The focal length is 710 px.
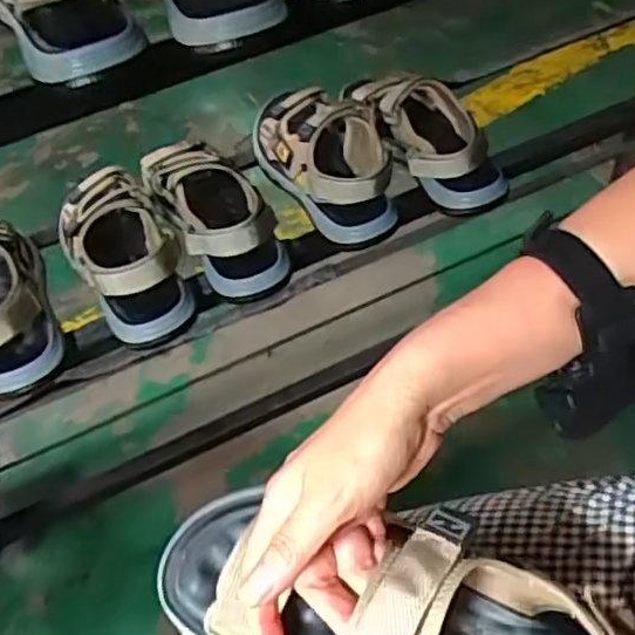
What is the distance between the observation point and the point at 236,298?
2.497 ft

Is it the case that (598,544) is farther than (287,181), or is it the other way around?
(287,181)

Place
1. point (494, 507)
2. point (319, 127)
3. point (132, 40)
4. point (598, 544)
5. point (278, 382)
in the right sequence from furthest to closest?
1. point (278, 382)
2. point (319, 127)
3. point (132, 40)
4. point (494, 507)
5. point (598, 544)

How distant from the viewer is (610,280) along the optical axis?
34.2 centimetres

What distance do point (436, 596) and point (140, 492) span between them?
2.498ft

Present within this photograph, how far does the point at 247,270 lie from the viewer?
2.488 feet

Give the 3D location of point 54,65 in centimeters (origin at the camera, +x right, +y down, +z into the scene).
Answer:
(-20.0, -19.2, 53.5)

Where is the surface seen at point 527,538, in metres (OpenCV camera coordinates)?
(0.131, 0.137, 0.450)

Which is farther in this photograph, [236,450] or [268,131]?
[236,450]

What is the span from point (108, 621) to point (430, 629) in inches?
31.10

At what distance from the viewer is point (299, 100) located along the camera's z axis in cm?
88.5

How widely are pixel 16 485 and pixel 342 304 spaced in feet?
1.895

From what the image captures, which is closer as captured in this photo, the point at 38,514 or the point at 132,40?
the point at 132,40

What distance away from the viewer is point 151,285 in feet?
2.338

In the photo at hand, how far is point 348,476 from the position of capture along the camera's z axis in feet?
1.054

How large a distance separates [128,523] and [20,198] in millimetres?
895

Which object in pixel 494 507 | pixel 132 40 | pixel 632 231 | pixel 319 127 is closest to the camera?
pixel 632 231

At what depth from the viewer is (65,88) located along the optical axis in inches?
20.76

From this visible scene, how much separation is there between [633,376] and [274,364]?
0.872 metres

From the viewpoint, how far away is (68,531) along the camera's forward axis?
1.006 m

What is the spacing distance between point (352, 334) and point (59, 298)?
58.8cm

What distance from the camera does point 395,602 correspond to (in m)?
0.338

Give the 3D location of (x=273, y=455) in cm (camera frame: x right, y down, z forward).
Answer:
(-6.6, 20.4, 107.4)
